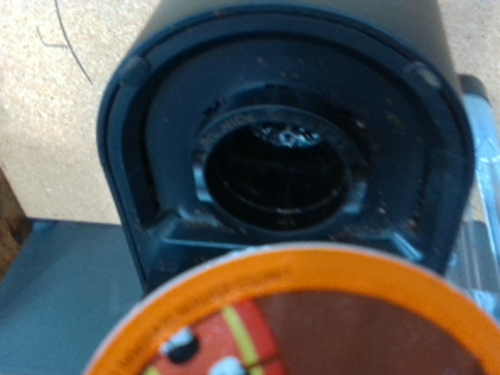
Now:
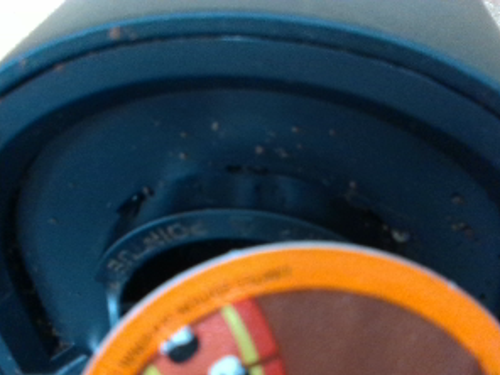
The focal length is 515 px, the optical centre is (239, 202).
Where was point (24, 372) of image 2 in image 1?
[141, 222]
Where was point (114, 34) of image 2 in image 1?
[216, 13]
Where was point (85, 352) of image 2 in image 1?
[175, 214]
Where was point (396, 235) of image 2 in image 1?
[358, 123]
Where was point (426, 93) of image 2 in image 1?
[361, 39]
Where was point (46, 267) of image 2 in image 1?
[158, 152]
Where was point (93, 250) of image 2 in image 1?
[187, 139]
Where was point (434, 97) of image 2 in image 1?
[365, 41]
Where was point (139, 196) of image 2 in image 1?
[216, 104]
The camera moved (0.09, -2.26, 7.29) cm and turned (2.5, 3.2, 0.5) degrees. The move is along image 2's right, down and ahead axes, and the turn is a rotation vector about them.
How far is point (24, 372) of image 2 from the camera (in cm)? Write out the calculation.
In image 1: (141, 222)
Lens distortion: small
Without the rotation = (141, 222) rotated by (-2.5, -3.2, -0.5) degrees = (111, 246)
Parallax in y = 246 − 372 = -126 px
Pixels from centre = 246 − 202 = 44 px
Depth = (focal length × move down − pixels from centre × move ahead) ÷ parallax = (515 × (-2.26) − 44 × 7.29) ÷ (-126) = (-1163.9 − 320.76) ÷ (-126) = -1484.66 ÷ (-126) = 11.8 cm
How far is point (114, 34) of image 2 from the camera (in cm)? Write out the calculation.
In image 1: (216, 13)
Lens distortion: small
Without the rotation = (216, 13) rotated by (-2.5, -3.2, -0.5) degrees = (186, 38)
Parallax in x = 186 − 114 = 72 px
Pixels from centre = 186 − 239 = -53 px
Depth = (focal length × move right − pixels from centre × move ahead) ÷ parallax = (515 × 0.09 − (-53) × 7.29) ÷ 72 = (46.35 − (-386.37)) ÷ 72 = 432.72 ÷ 72 = 6.0 cm
